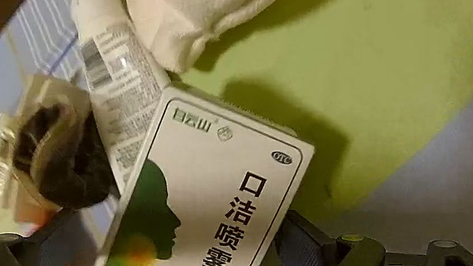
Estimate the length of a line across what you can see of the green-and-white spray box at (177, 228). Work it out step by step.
Physical size ≈ 5.6 cm
Edges: (119, 206), (260, 261)
Size in the image = sqrt((260 - 119)^2 + (261 - 206)^2) = 151 px
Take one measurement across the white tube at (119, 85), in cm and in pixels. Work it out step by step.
Physical size ≈ 4.0 cm
Edges: (90, 93), (167, 75)
Size in the image = sqrt((167 - 90)^2 + (93 - 75)^2) = 79 px
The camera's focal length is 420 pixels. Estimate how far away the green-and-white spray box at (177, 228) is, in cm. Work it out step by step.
Distance = focal length * physical size / size in the image = 420 * 5.6 / 151 = 15.6 cm
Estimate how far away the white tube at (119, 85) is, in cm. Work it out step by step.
Distance = focal length * physical size / size in the image = 420 * 4.0 / 79 = 21.3 cm
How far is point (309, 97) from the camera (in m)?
0.170
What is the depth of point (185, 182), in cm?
14.7
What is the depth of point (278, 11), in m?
0.181
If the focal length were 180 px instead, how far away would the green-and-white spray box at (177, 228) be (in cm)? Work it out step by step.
Distance = focal length * physical size / size in the image = 180 * 5.6 / 151 = 6.7 cm
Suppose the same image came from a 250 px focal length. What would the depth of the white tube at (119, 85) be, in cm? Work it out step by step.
Distance = focal length * physical size / size in the image = 250 * 4.0 / 79 = 12.7 cm
